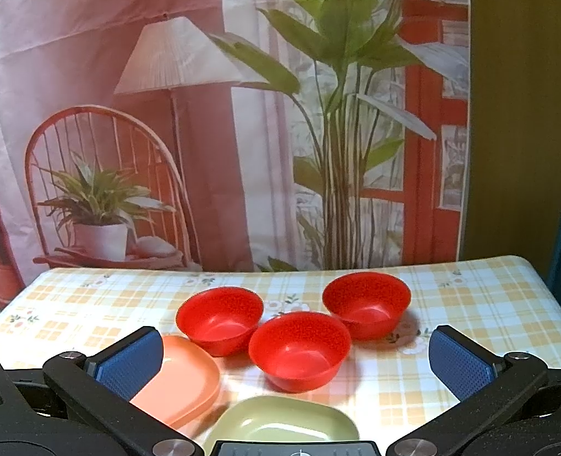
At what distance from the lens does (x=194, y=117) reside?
70.6cm

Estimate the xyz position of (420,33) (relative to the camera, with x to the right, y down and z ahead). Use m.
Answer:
(0.220, -0.310, 0.577)

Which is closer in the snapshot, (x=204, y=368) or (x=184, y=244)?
(x=204, y=368)

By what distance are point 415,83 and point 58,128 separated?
0.70m

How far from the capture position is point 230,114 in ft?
2.28

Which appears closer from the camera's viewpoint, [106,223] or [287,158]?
[287,158]

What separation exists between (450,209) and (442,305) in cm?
19.9

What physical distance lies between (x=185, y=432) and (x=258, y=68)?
55.3 centimetres

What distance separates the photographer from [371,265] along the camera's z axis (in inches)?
30.22

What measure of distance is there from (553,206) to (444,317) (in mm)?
397

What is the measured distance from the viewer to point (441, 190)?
684mm

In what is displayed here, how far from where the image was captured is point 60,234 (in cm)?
88.5

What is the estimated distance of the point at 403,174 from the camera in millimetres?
685

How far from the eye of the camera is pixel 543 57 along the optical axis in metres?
0.58

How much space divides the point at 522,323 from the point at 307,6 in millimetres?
585

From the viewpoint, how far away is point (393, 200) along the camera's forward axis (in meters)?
0.71

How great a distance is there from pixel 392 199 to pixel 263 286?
271 millimetres

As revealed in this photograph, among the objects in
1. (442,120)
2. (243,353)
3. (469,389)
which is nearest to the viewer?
(469,389)

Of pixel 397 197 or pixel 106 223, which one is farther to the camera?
pixel 106 223

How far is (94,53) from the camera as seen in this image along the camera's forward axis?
677mm

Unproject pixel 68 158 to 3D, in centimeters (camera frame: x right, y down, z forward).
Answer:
(-45.3, -14.8, 78.7)

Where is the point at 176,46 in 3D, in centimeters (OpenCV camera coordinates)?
(-18.2, -31.4, 65.1)

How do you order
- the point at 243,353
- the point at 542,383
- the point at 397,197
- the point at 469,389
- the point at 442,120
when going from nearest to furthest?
the point at 542,383, the point at 469,389, the point at 243,353, the point at 442,120, the point at 397,197
